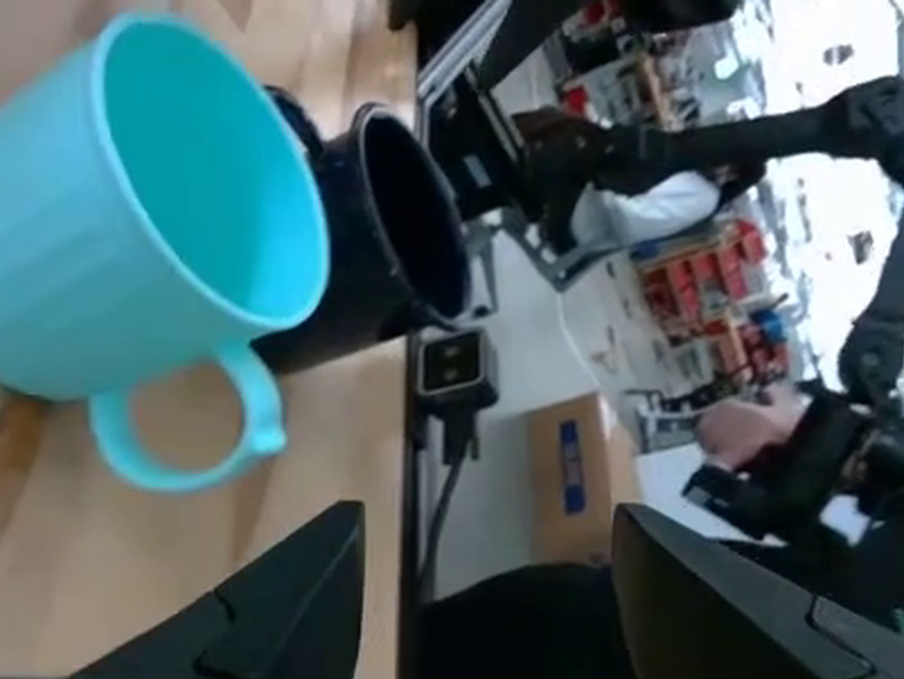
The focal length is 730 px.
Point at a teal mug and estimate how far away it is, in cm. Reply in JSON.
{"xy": [140, 226], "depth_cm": 16.3}
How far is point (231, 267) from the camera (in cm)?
24.1
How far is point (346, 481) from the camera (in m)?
0.382
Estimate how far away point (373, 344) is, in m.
0.329
